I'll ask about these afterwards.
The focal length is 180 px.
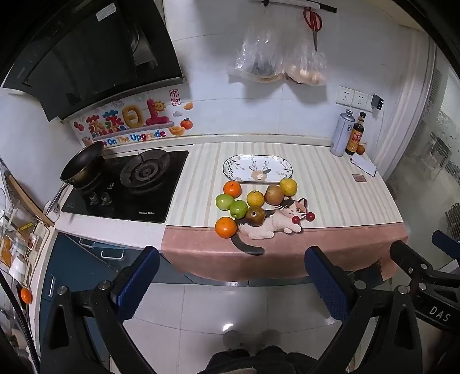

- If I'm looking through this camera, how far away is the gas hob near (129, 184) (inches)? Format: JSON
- {"result_in": 26.1}
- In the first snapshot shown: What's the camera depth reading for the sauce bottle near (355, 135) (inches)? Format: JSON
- {"result_in": 26.8}
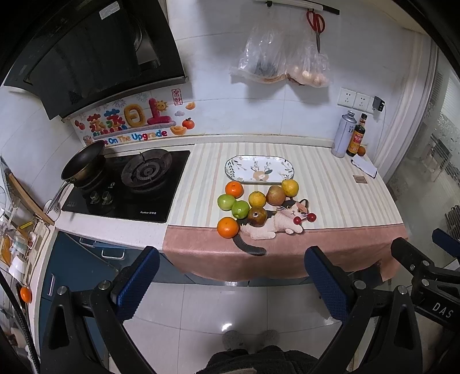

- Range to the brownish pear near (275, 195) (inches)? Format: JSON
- {"result_in": 22.6}
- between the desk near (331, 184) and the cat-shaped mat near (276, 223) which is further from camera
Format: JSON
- {"result": "desk"}
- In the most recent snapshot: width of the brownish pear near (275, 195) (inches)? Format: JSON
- {"result_in": 2.6}
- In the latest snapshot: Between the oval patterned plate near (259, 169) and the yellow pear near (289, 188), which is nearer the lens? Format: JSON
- {"result": "yellow pear"}
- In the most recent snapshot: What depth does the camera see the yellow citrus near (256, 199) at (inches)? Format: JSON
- {"result_in": 22.6}
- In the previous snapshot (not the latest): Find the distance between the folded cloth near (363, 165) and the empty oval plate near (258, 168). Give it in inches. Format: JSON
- {"result_in": 22.3}
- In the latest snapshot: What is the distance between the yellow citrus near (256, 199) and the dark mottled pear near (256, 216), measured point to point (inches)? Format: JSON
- {"result_in": 3.0}
